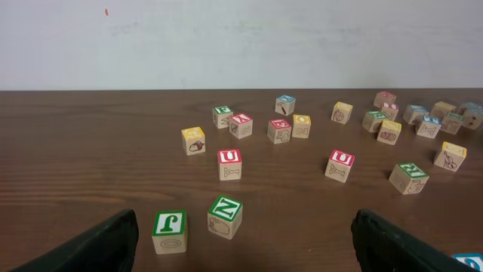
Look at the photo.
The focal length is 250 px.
Horizontal direction for moving the block at (x=225, y=211) to the cube at (x=408, y=178)? (left/right)
Format: JSON
=> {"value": "right"}
Would a finger opening of 6 centimeters be wide enough for the block at (x=225, y=211)? Format: JSON
=> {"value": true}
